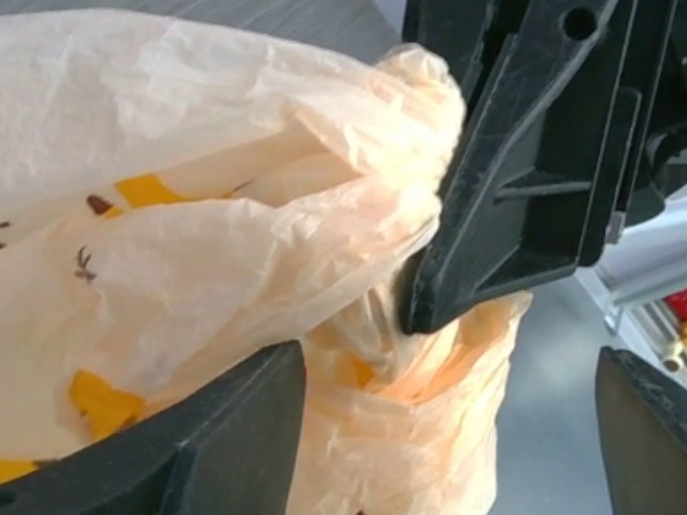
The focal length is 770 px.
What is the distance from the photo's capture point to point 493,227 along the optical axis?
0.549ft

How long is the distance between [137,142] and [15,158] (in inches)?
1.01

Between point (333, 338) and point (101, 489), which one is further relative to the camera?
point (333, 338)

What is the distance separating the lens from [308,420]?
0.492 ft

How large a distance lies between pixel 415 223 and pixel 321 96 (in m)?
0.029

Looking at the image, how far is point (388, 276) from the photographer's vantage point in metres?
0.143

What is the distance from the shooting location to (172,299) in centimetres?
14.6

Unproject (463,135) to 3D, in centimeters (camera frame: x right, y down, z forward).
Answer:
(2.5, -2.6, 15.9)

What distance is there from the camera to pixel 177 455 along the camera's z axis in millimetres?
92

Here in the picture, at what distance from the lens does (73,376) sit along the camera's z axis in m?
0.163

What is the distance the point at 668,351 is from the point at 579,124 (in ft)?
2.491

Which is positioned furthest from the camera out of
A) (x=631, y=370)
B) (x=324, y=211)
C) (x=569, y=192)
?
(x=569, y=192)

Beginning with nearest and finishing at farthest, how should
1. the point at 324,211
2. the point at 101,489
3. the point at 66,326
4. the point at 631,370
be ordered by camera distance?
the point at 101,489 < the point at 631,370 < the point at 324,211 < the point at 66,326

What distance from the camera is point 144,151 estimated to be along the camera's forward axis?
0.147 metres

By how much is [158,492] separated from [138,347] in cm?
7.0

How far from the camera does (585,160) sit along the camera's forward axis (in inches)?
7.48

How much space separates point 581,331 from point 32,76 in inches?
26.45

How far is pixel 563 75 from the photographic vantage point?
16.3 cm

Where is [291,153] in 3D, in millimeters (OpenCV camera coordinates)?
(-9, -19, 145)

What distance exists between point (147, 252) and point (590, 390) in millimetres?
651

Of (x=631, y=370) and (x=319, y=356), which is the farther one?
(x=319, y=356)

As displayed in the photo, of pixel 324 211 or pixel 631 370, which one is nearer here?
pixel 631 370

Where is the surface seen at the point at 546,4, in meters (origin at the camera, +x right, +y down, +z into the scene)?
(0.046, -0.057, 0.167)
